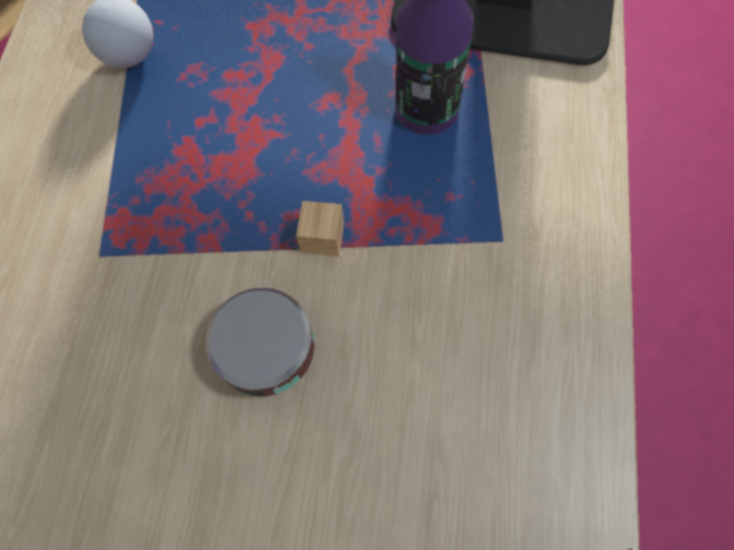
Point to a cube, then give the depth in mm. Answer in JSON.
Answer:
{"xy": [320, 228], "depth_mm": 550}

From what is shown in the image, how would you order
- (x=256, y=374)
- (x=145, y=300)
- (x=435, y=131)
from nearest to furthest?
(x=256, y=374)
(x=145, y=300)
(x=435, y=131)

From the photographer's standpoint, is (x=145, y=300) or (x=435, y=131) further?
(x=435, y=131)

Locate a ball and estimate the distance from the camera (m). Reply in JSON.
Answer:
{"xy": [117, 33], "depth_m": 0.613}

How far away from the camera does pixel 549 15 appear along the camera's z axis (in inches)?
26.05

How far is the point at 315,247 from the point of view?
564mm

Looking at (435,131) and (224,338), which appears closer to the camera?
(224,338)

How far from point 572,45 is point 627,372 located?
1.075 feet

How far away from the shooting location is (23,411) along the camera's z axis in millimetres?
532

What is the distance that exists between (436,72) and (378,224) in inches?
5.49

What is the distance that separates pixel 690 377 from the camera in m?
1.42

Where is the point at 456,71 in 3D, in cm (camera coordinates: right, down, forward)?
(7.5, -17.2, 55.0)

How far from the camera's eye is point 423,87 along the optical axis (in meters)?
0.56

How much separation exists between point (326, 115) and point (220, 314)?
0.768 ft

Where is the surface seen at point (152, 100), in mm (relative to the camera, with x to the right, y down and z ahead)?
(-217, -175, 650)

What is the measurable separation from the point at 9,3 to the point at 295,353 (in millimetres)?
1931

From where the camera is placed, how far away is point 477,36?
2.147 feet

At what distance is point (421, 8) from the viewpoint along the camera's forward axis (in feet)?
1.65

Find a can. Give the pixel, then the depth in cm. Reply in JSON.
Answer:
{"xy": [260, 342], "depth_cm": 51.3}

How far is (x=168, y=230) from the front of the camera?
0.59m
